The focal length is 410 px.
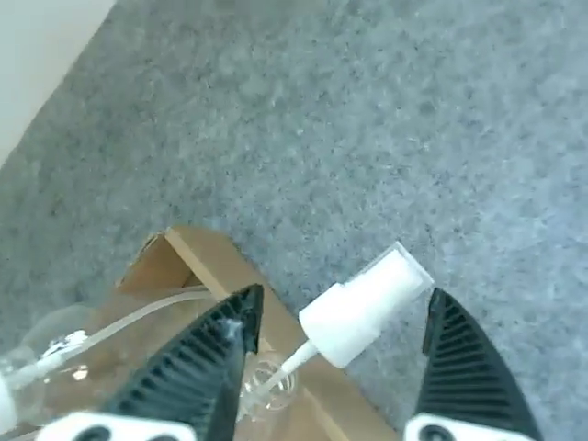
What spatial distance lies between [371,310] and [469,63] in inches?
4.38

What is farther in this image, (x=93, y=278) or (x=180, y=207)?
(x=93, y=278)

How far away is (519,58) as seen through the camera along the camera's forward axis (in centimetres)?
16.2

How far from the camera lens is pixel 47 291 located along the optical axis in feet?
0.885

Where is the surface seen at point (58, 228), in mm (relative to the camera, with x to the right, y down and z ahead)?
(-160, 5, 271)

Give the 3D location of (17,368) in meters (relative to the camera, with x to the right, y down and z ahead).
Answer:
(-0.077, 0.040, 0.112)

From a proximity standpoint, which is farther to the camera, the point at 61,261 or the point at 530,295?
the point at 61,261

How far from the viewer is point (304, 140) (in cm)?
19.8

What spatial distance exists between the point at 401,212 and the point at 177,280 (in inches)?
4.46

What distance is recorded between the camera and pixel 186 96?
0.233 meters

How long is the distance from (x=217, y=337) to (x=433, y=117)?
0.129 m

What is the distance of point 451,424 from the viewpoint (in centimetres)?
7.4

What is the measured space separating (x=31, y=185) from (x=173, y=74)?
136 mm

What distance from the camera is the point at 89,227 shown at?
25.8 cm

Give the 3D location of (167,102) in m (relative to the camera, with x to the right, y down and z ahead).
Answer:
(-0.079, -0.068, 0.239)

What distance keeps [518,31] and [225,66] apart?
14.0 centimetres

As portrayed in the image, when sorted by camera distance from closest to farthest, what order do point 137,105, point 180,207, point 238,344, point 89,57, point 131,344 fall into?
point 238,344, point 131,344, point 180,207, point 137,105, point 89,57

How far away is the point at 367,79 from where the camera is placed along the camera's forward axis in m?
0.187

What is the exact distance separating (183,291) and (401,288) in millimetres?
94

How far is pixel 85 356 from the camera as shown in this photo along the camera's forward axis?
0.130 metres

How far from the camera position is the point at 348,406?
158 millimetres

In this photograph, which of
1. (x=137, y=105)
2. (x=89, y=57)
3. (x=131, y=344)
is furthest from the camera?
(x=89, y=57)

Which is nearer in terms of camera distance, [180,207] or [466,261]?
[466,261]
